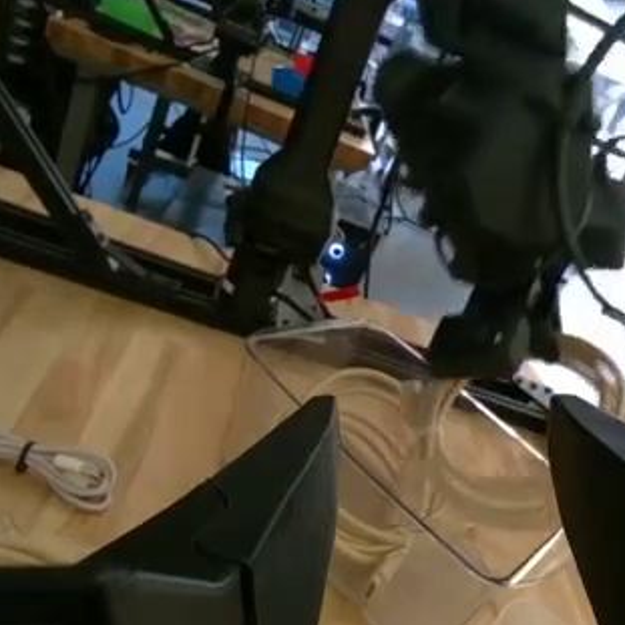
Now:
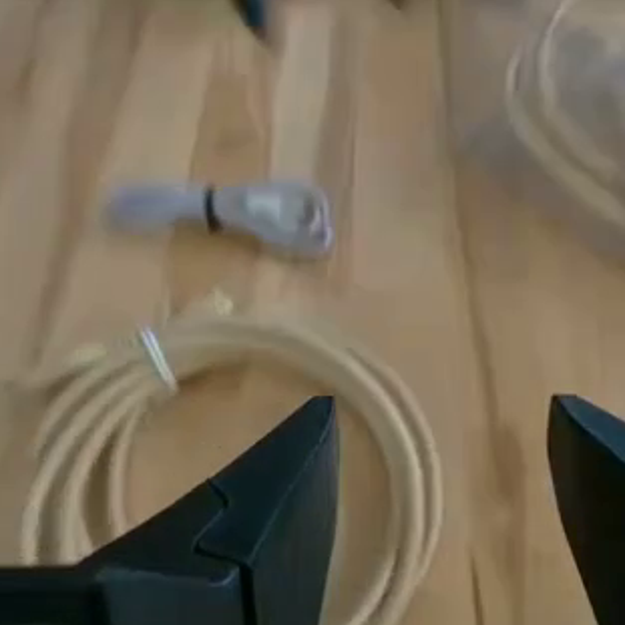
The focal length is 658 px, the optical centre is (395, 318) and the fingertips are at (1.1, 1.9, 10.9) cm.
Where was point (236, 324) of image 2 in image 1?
[14, 542]
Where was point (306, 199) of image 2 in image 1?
[101, 469]
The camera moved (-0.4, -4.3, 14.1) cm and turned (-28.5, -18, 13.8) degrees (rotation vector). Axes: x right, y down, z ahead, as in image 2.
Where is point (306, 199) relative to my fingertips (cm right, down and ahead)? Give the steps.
Match in image 1: (101, 469)
Lens distortion: small
With the camera's turn undone = (101, 469) rotated by (28.5, 18, -13.8) degrees = (329, 174)
Disparity in y = 174 − 199 = -25 px
Pixels from centre = 174 − 318 = -144 px
Depth = (focal length × move down − pixels from centre × move ahead) / disparity = (658 × (-4.3) − (-144) × 14.1) / (-25) = (-2829.4 − (-2030.4)) / (-25) = -799 / (-25) = 32.0 cm
Right of the camera = (x − centre x) × depth / focal length = (306 − 395) × 32.0 / 658 = -4.3 cm
Down from the camera = (y − centre y) × depth / focal length = (199 − 318) × 32.0 / 658 = -5.8 cm
From the fingertips = (right, down, depth) − fingertips = (-4.3, -5.8, 32.0) − (1.1, 1.9, 10.9) = (-5.4, -7.7, 21.1) cm
Between the fingers? no
